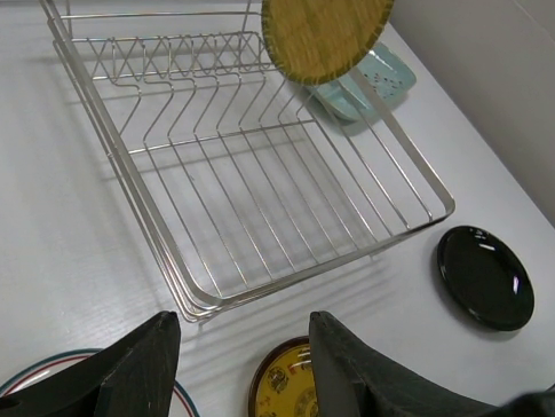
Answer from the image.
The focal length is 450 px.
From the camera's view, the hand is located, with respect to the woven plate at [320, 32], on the left.
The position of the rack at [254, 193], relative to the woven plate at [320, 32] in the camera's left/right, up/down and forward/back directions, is 7.1 centimetres to the left, 16.0 centimetres down and 5.6 centimetres forward.
